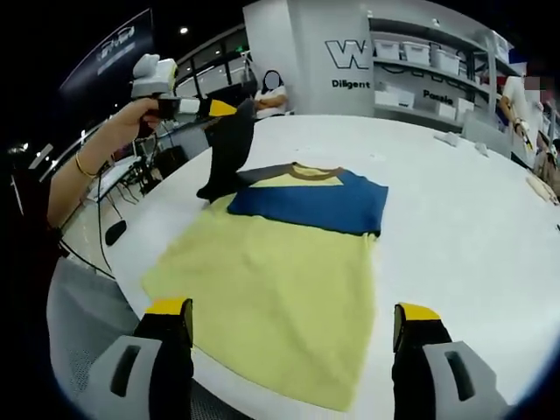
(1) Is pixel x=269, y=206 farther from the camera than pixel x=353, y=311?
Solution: yes
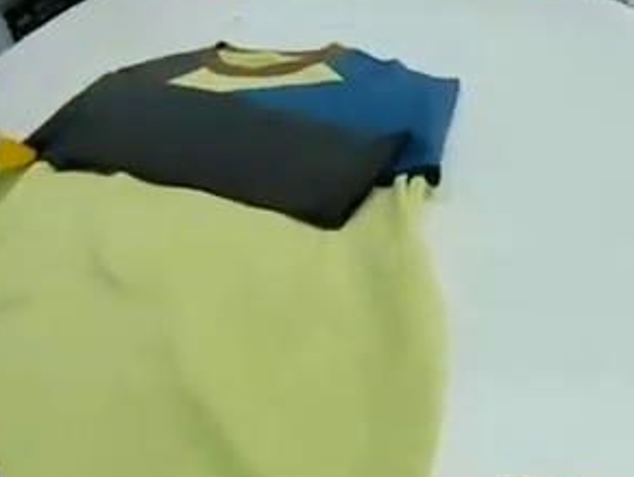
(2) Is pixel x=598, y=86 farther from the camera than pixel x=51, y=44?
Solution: no
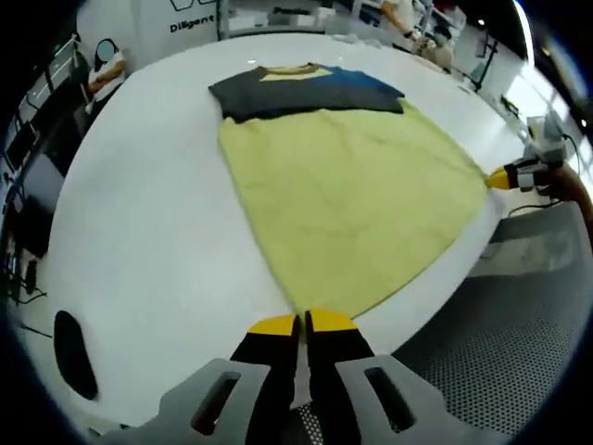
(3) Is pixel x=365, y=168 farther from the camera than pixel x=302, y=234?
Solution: yes
